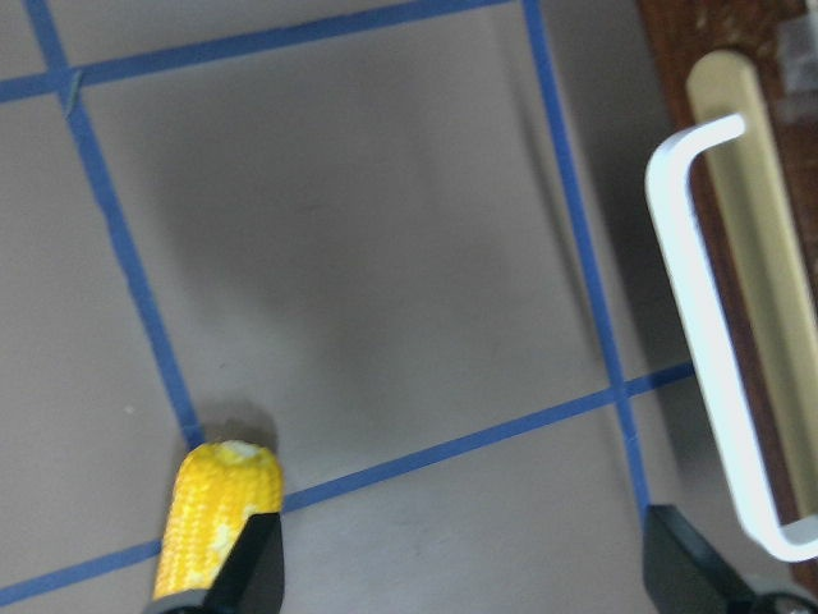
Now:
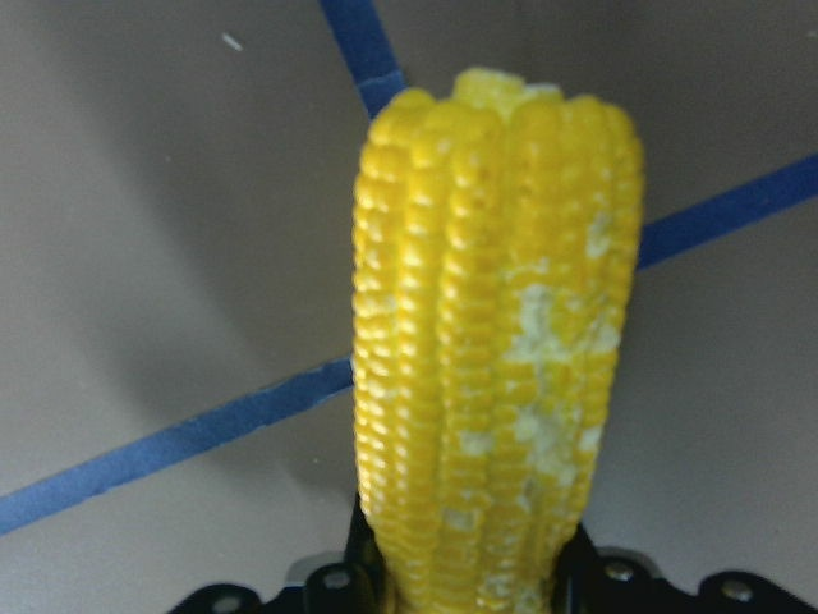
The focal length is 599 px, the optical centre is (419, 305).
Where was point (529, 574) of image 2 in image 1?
out of view
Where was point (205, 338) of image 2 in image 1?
[88, 520]
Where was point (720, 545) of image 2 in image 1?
out of view
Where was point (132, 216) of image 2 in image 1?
[65, 462]
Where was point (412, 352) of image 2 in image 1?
[179, 539]
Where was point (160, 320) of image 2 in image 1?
[67, 511]
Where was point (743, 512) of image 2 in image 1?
out of view
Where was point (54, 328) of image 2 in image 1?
[10, 512]
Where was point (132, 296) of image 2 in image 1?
[55, 498]
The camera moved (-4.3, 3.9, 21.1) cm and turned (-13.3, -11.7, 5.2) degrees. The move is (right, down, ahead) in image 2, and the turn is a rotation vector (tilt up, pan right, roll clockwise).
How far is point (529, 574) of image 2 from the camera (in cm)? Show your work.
Same point in image 1: out of view, so can't triangulate
Depth ~ 12.5 cm
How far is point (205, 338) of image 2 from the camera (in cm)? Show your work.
Same point in image 1: (88, 520)
Lens distortion: small
With the camera's turn undone = (88, 520) rotated by (13.3, 11.7, -5.2) degrees = (258, 382)
Disparity in x = 258 - 205 = 53 px
Pixels from centre = 258 - 419 = -161 px
Depth = (focal length * move right - pixels from centre * move ahead) / disparity = (599 * (-4.3) - (-161) * 21.1) / 53 = (-2575.7 - (-3397.1)) / 53 = 821.4 / 53 = 15.5 cm
